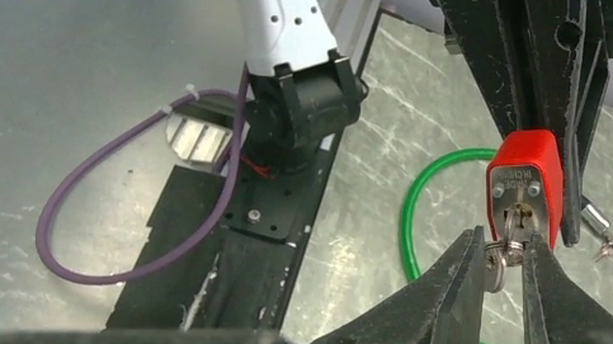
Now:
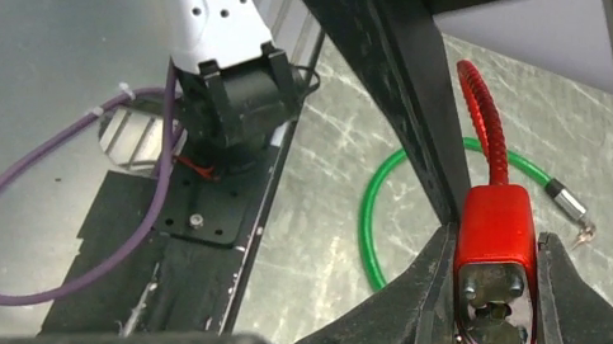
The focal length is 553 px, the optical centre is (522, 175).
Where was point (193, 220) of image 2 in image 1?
[251, 215]
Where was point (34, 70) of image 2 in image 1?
[111, 68]
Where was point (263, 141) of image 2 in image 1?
[316, 144]
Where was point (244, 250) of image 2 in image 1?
[295, 246]
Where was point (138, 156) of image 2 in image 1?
[195, 155]
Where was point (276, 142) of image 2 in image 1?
[325, 146]
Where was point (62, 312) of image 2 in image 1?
[133, 294]
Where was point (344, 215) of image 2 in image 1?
[386, 218]
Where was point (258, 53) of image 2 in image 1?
[325, 59]
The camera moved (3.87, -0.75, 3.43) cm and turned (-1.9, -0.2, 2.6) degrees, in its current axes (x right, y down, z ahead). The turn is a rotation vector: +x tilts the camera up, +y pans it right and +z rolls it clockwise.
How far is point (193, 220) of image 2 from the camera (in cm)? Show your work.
Match in image 1: (251, 215)
Lens distortion: small
Without the rotation = (251, 215) rotated by (1.9, 0.2, -2.6) degrees = (256, 209)
Parallax in x = 256 − 193 = 63 px
Pixels from centre = 256 − 522 = -266 px
Depth = (focal length × move right − pixels from centre × move ahead) ÷ parallax = (553 × 3.87 − (-266) × 3.43) ÷ 63 = (2140.11 − (-912.38)) ÷ 63 = 3052.49 ÷ 63 = 48.5 cm
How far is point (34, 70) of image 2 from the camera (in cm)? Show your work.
Match in image 1: (111, 68)
Lens distortion: too large to triangulate
Estimated depth ≈ 49.2 cm
